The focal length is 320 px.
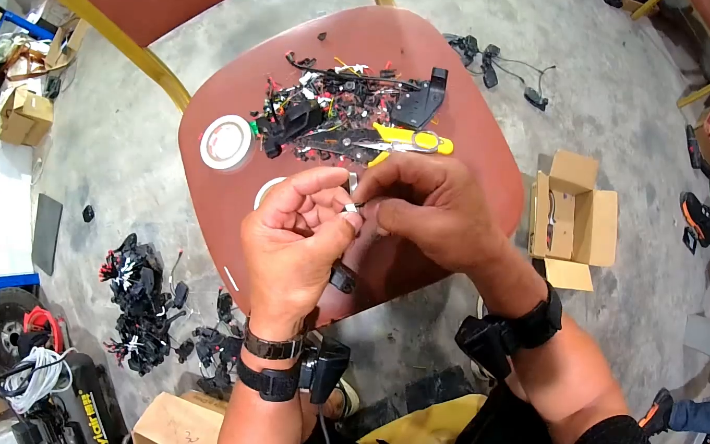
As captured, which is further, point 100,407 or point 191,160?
point 100,407

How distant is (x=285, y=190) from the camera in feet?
0.76

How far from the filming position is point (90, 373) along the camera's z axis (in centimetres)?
70.8

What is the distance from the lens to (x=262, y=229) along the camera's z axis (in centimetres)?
22.9

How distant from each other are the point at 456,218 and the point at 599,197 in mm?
687

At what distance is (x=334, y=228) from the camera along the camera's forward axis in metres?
0.24

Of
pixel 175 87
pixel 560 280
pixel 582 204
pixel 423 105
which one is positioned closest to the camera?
pixel 423 105

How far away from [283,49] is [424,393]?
29.31 inches

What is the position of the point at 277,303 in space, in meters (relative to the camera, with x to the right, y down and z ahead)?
(-0.057, 0.060, 0.227)

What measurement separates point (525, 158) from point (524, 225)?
189 millimetres

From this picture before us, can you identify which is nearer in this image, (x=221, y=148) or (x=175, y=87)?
(x=221, y=148)

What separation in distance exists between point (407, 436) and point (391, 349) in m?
0.29

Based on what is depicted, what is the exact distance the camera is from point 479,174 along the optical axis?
33.5 cm

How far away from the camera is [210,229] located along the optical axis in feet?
1.23

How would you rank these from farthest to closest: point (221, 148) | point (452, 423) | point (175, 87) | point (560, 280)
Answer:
1. point (560, 280)
2. point (452, 423)
3. point (175, 87)
4. point (221, 148)

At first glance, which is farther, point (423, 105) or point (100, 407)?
point (100, 407)

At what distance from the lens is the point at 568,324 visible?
0.773 ft

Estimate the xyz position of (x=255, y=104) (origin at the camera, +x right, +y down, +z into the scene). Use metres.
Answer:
(-0.125, -0.152, 0.376)

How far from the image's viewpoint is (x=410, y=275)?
0.34 m

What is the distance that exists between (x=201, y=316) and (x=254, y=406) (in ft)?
2.24

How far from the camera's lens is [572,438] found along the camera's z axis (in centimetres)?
20.0

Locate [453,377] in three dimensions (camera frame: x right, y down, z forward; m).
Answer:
(0.250, 0.381, 0.704)

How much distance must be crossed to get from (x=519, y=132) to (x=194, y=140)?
79.3cm
